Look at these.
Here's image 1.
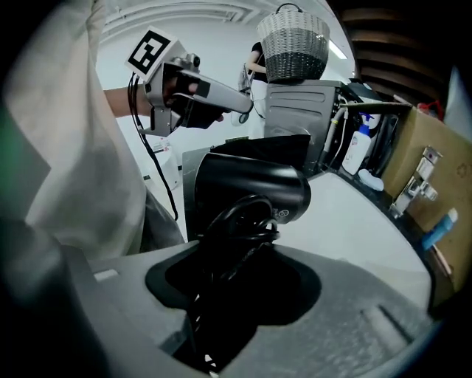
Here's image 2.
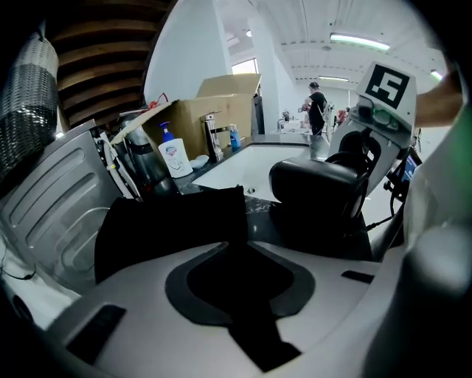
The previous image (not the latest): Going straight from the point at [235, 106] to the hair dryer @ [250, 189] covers 11.2 cm.
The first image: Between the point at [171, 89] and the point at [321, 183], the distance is 33.8 cm.
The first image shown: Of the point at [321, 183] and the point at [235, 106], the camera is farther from the point at [321, 183].
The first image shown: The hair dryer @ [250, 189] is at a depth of 11.3 cm.
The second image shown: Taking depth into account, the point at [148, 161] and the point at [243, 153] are 111.6 cm apart.
